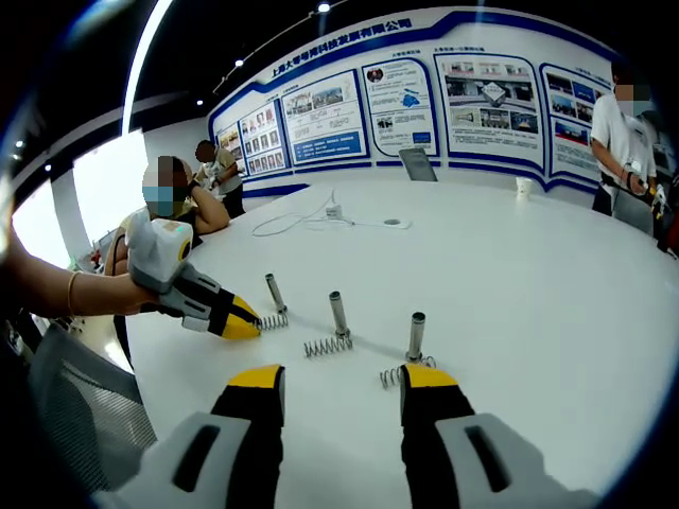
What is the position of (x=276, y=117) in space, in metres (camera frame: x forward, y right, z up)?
(2.557, -0.947, 2.046)

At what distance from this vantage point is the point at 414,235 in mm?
448

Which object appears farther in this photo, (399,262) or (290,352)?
(399,262)

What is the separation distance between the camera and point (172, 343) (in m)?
0.249

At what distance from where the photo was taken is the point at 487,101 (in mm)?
1243

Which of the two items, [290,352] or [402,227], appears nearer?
[290,352]

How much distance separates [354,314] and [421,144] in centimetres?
211.1

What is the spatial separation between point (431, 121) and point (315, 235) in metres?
1.909

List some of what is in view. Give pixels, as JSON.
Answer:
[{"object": "seated person", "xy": [170, 202]}]

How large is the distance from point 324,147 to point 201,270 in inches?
96.78

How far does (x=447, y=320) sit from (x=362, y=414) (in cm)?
14.4

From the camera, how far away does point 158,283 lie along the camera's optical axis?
0.545 ft

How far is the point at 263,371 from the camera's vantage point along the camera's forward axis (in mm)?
94

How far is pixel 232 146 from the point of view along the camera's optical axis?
3.393 meters

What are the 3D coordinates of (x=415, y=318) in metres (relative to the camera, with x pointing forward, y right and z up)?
(0.174, 0.059, -0.047)

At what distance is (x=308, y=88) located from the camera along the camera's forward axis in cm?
209.3

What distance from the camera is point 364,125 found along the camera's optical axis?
2.050 meters

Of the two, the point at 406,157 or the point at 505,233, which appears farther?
the point at 406,157
